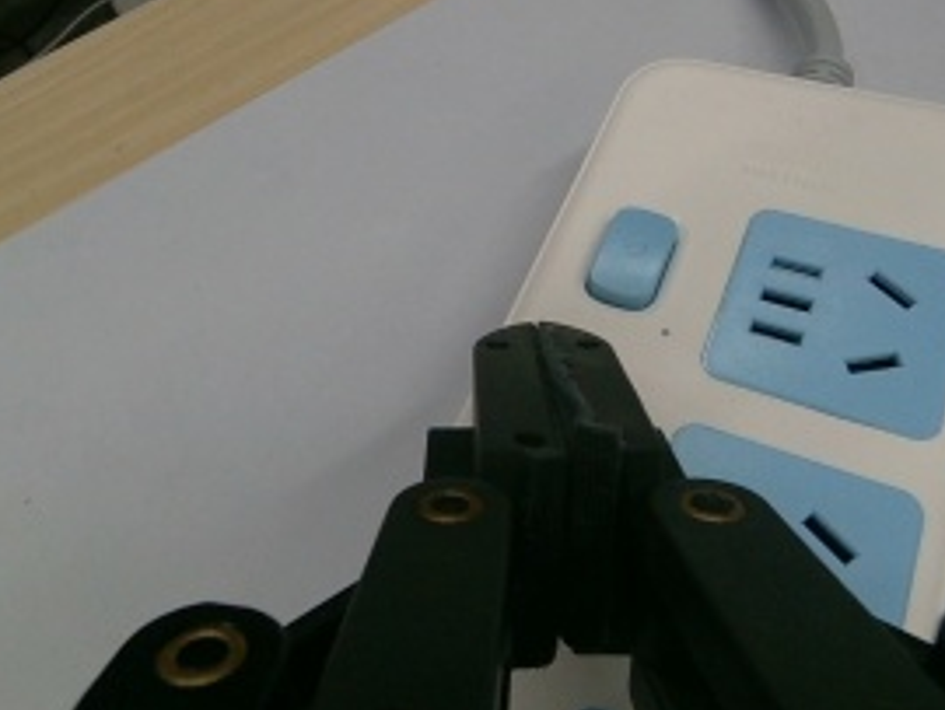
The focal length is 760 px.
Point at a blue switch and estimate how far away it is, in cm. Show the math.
Pixel: (635, 253)
Edge pixels: (597, 245), (665, 272)
Size in the image = √((665 − 597)² + (272 − 245)²) = 73 px
True size ≈ 1.2 cm
Distance = focal length × true size / size in the image = 760 × 1.2 / 73 = 12.5 cm
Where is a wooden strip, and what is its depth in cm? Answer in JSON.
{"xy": [71, 124], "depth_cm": 24.1}
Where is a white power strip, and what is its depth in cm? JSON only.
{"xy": [806, 316], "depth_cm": 11.9}
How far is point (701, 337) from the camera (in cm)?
11.9
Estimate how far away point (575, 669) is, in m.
0.092
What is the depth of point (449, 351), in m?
0.158
